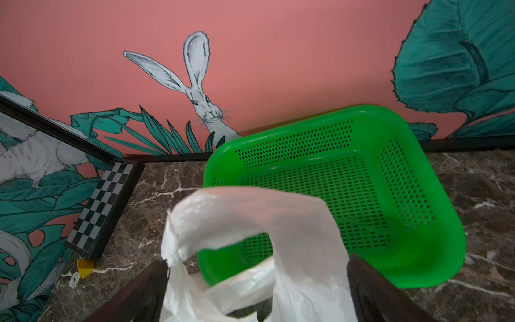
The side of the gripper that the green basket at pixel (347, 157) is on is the right.
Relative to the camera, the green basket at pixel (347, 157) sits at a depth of 395 millimeters.
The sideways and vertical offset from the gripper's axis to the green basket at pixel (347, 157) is 200 millimeters right and 73 millimeters down.
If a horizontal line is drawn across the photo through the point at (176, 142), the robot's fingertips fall below it.
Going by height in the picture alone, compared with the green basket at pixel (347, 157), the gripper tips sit lower.
